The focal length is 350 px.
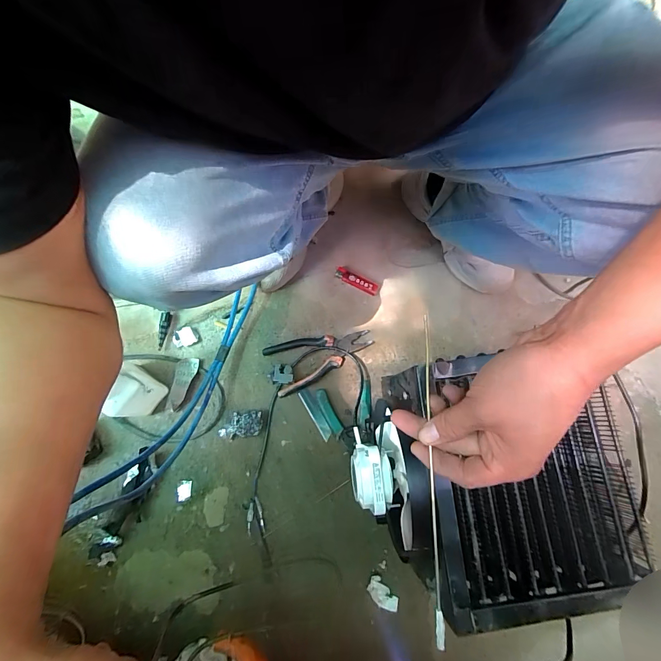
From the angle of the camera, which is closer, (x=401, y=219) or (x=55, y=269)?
(x=55, y=269)

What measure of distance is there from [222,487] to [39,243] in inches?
18.97

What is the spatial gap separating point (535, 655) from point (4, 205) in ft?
2.635

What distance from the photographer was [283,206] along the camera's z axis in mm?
332

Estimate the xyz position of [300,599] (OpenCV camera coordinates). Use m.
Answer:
(-0.045, 0.413, 0.542)

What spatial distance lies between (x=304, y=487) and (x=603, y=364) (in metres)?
0.499

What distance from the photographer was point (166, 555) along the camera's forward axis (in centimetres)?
55.3

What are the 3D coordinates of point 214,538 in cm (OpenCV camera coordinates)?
(-18.7, 33.4, 56.7)

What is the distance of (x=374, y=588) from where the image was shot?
0.551 m

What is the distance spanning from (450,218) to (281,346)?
353 mm

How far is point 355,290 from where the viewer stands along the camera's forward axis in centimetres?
66.5

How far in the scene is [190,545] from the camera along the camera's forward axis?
56.0cm

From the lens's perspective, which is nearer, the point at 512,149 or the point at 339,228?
the point at 512,149

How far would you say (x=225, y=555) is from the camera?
0.560 meters

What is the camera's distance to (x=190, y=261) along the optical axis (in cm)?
26.0

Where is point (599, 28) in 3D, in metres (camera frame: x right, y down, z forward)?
(0.233, -0.262, 0.305)

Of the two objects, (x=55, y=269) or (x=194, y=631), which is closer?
(x=55, y=269)

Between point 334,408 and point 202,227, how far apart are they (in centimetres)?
42.4

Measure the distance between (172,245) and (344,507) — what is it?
50.5 centimetres

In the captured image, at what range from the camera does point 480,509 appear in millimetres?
419

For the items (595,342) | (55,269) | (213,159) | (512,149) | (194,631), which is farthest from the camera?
(194,631)

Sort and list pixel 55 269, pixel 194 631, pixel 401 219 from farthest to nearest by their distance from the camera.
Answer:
pixel 401 219 → pixel 194 631 → pixel 55 269

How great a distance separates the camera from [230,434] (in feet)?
1.938
